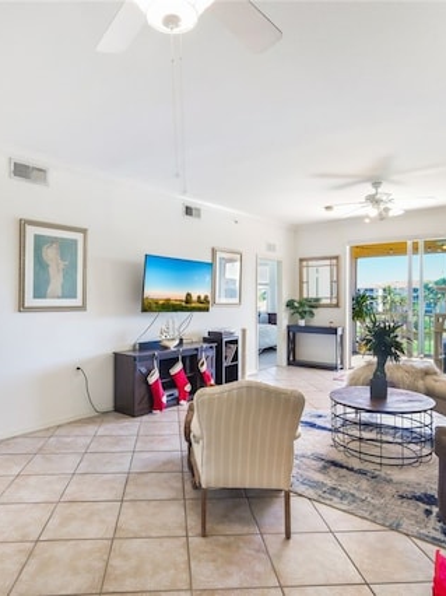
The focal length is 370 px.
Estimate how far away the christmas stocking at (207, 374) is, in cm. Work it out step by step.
Edge pixels: (200, 358), (210, 386)
Real size ≈ 40.6 cm
Apparent size = √((210 − 200)² + (386 − 358)²) = 30 px
Distance = focal length × real size / apparent size = 370 × 40.6 / 30 = 500.7 cm
